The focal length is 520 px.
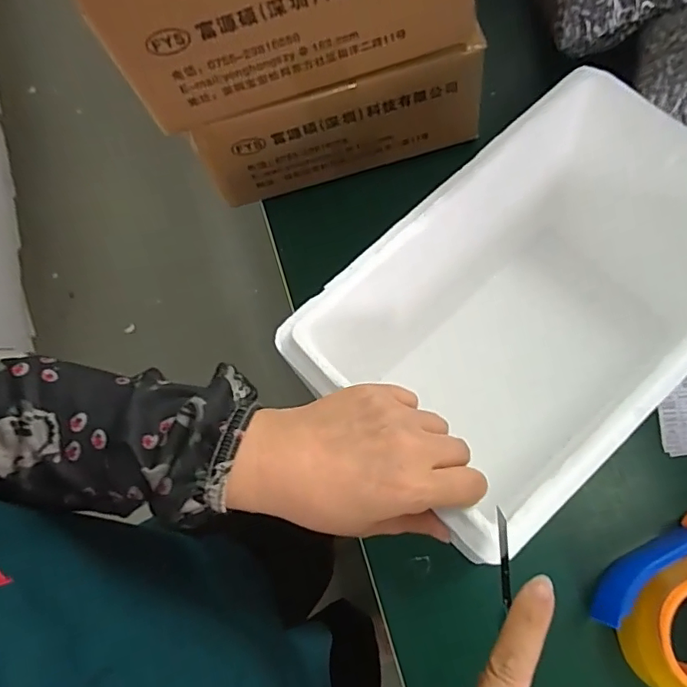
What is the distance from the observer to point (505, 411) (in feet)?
1.428

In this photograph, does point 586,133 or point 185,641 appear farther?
point 586,133

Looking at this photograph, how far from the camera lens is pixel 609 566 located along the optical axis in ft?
1.250

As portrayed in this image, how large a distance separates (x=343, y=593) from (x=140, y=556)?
0.820 metres

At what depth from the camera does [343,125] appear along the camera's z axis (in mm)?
511

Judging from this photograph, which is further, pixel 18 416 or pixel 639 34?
pixel 639 34

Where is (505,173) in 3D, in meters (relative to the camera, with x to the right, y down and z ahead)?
(0.114, -0.114, 0.369)

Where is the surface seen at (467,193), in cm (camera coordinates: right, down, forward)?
(8.2, -9.4, 34.7)

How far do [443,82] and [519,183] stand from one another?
0.154 m

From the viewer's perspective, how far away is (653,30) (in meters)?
0.531

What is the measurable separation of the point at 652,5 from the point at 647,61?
0.203ft

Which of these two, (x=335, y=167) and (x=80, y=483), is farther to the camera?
(x=335, y=167)

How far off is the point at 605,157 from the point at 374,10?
19.8 cm

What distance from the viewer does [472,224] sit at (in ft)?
1.242

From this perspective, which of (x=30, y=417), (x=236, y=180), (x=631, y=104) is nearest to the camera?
(x=30, y=417)

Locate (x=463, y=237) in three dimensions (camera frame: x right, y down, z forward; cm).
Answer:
(8.8, -7.3, 38.1)

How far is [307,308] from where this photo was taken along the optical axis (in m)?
0.330

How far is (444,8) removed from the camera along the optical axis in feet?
1.408

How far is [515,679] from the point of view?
0.594 ft

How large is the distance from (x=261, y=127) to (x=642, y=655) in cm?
51.6

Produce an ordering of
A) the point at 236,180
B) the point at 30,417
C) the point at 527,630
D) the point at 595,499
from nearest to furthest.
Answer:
the point at 527,630 → the point at 30,417 → the point at 595,499 → the point at 236,180

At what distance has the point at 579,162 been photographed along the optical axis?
38.7 cm

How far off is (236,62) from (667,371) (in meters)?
0.369
